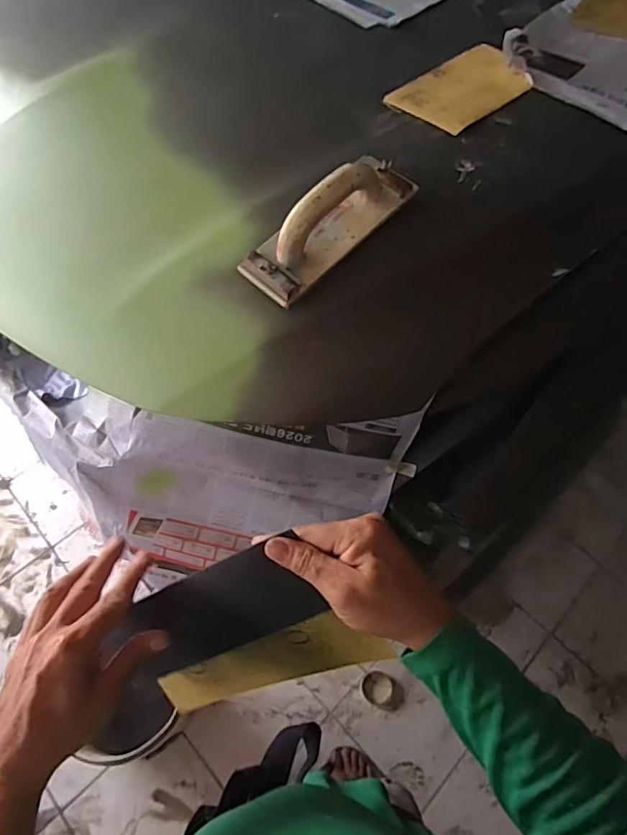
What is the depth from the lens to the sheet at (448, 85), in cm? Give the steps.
Edge pixels: (393, 109), (501, 50)
True span across the line of sight ≈ 17.8 cm
Apparent span = √((501 - 393)² + (109 - 50)²) = 123 px
Focal length ≈ 510 px
Depth = focal length × true span / apparent span = 510 × 17.8 / 123 = 73.8 cm
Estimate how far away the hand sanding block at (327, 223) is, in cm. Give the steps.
Edge pixels: (254, 286), (391, 164)
True span across the line of sight ≈ 20.6 cm
Apparent span = √((391 - 254)² + (286 - 164)²) = 183 px
Depth = focal length × true span / apparent span = 510 × 20.6 / 183 = 57.4 cm
